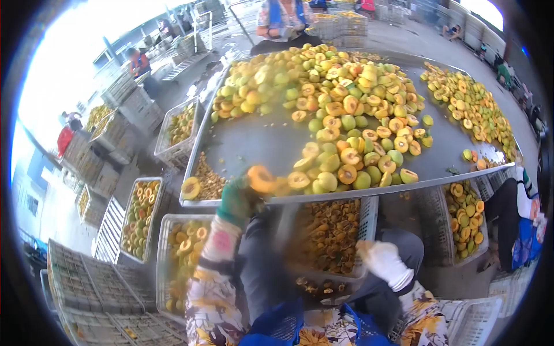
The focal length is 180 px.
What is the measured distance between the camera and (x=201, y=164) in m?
0.690

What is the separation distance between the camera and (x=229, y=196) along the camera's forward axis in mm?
348

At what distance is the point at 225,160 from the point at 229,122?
22.3 centimetres

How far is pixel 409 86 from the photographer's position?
0.737m

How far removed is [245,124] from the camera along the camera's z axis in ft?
2.580

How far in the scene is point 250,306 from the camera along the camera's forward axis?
0.421 metres

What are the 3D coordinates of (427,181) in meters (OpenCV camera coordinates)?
(0.516, 0.027, 0.474)

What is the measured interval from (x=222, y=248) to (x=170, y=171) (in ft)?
4.186

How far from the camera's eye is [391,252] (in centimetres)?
32.3

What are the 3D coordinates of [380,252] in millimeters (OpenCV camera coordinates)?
(225, 180, 333)

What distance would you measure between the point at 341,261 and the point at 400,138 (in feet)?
1.951

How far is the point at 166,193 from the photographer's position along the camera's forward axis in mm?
964

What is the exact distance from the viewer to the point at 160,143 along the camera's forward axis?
1.134 m

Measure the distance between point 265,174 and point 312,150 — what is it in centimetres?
26.6

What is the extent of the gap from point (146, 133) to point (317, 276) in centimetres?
228.6

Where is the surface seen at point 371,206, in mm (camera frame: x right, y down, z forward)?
(378, 139, 671)

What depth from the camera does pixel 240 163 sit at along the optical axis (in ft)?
2.184
